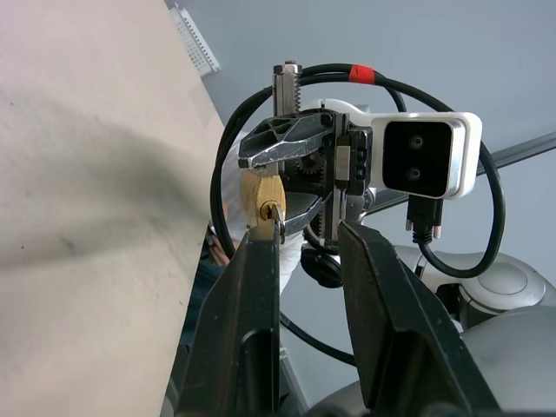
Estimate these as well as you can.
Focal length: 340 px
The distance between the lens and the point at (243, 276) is 2.8 inches.
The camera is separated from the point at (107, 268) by 8.5 inches.
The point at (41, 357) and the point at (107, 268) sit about 2.7 inches from each other.
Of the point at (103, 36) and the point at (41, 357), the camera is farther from the point at (103, 36).
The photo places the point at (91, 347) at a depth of 7.1 inches.
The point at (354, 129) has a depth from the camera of 7.1 inches.
